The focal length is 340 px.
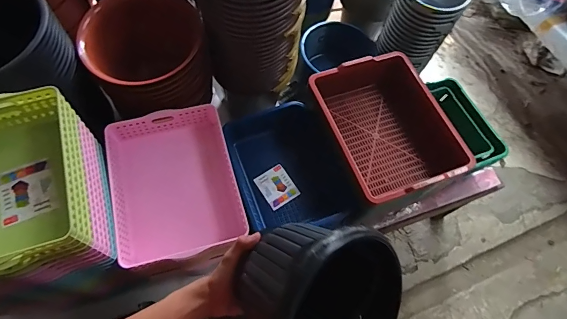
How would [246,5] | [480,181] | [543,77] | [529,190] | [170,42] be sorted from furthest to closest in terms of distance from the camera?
[543,77]
[529,190]
[480,181]
[170,42]
[246,5]

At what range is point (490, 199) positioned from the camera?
1.704 m

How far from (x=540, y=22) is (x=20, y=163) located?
202.4cm

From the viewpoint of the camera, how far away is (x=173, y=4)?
0.828 metres

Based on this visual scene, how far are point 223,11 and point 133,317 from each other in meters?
0.613

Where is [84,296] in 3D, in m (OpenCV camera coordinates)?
(-0.484, 0.331, 0.817)

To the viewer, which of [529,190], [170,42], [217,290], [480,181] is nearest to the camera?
[217,290]

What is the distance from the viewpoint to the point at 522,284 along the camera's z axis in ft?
5.075

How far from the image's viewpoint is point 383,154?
3.189 feet

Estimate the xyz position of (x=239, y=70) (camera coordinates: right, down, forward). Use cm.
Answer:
(-12.6, -25.2, 95.2)

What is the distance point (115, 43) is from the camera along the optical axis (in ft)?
2.696

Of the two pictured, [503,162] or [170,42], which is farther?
[503,162]

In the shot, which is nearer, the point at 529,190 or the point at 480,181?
the point at 480,181

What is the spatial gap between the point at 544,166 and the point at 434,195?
2.981 ft

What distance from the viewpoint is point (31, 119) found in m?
0.599

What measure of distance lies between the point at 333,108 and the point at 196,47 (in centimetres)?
42.4

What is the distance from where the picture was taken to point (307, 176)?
96.2cm

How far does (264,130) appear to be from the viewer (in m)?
0.983

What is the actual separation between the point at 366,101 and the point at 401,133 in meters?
0.137

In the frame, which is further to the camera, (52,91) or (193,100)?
(193,100)

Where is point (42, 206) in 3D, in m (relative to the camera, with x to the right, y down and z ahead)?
(-0.405, 0.079, 0.553)

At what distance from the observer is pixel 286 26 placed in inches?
32.01

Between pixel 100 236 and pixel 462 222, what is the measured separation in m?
1.560
